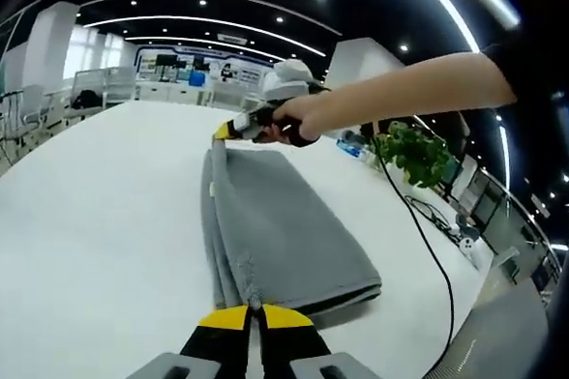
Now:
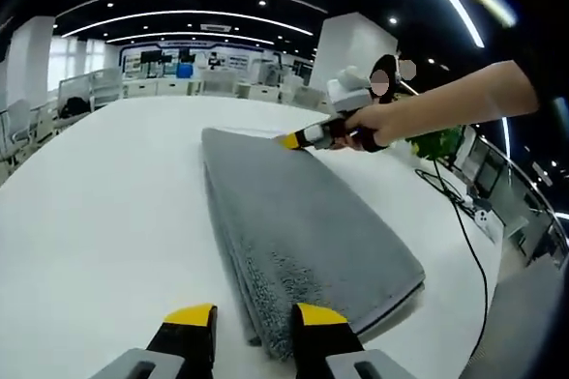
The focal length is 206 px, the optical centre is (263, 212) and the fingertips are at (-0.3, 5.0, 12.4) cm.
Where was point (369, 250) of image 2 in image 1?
[326, 254]
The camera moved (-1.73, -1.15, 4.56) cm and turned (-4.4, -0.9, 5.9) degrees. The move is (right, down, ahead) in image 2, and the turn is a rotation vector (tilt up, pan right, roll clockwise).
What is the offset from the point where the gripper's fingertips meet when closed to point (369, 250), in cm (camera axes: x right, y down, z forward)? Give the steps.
In image 1: (326, 254)
Lens distortion: too large to triangulate
Depth by eye ≈ 15.3 cm
Right of the camera ≈ 8.8 cm
Down from the camera ≈ 3.2 cm
From the fingertips = (right, down, depth) − fingertips = (8.8, 3.2, 15.3) − (-0.3, 5.0, 12.4) = (9.1, -1.8, 2.9) cm
Between the fingers? no
